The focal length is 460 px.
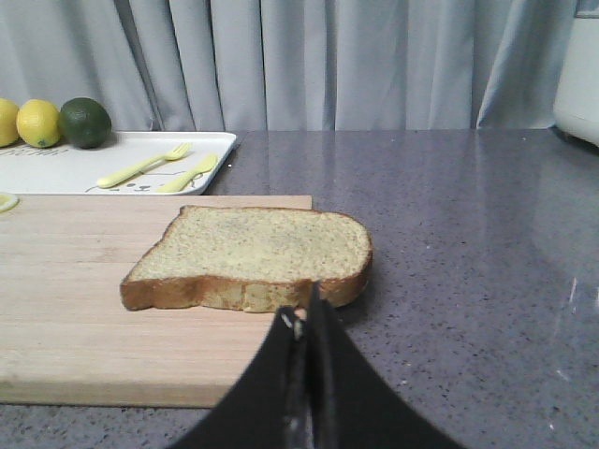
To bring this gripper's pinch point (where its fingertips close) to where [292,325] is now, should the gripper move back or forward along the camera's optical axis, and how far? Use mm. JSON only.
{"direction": "back", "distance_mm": 17}

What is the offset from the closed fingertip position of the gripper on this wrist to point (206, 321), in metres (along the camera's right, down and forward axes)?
(-0.053, 0.028, 0.139)

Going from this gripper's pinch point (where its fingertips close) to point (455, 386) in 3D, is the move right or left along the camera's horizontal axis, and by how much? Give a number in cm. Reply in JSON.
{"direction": "right", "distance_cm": 7.5}

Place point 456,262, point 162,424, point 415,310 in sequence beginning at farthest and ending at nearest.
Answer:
point 456,262 > point 415,310 > point 162,424

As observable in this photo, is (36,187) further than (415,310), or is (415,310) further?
(36,187)

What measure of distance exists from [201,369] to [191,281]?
5.7 centimetres

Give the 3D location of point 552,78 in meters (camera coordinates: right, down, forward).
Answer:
(0.385, -0.204, 0.699)

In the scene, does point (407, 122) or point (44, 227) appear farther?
point (407, 122)

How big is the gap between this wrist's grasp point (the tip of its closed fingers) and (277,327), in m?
0.020

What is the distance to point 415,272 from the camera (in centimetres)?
33.1

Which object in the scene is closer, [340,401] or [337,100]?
[340,401]

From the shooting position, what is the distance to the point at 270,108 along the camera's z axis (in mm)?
760

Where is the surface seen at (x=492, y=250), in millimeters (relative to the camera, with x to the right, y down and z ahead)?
(152, 28, 360)

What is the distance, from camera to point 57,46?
72.7 cm

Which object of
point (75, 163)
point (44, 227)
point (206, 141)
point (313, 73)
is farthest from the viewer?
point (313, 73)

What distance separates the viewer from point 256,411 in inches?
2.75

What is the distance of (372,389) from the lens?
2.97 inches

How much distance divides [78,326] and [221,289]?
0.257ft

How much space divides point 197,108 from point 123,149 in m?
0.161

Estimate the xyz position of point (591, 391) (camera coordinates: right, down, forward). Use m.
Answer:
(0.142, 0.086, 0.224)

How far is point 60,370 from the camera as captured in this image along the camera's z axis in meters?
0.221

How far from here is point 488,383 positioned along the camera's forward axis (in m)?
0.229

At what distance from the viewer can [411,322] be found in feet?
0.909

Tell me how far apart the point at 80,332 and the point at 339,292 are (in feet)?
0.462

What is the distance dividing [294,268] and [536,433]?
141 mm

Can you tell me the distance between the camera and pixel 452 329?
26.9cm

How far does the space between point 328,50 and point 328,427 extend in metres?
0.713
